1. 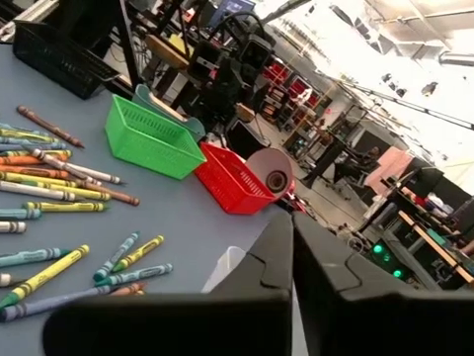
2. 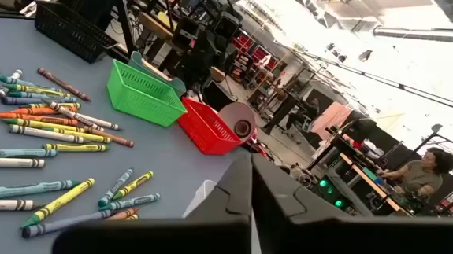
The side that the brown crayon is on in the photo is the left.
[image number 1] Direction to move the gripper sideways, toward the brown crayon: left.
